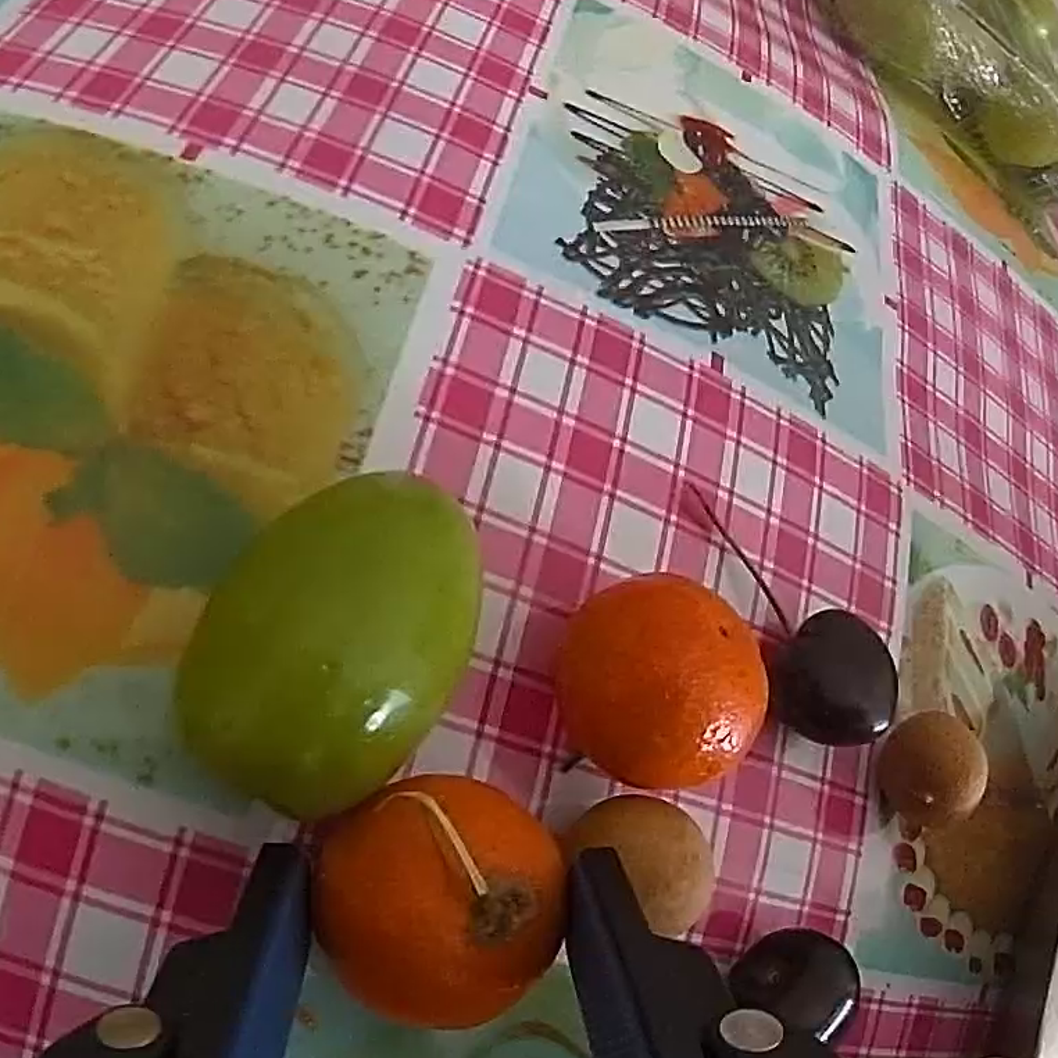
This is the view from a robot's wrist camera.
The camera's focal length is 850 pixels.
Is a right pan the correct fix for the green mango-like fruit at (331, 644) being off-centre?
no
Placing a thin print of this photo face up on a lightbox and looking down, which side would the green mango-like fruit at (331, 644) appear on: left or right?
left
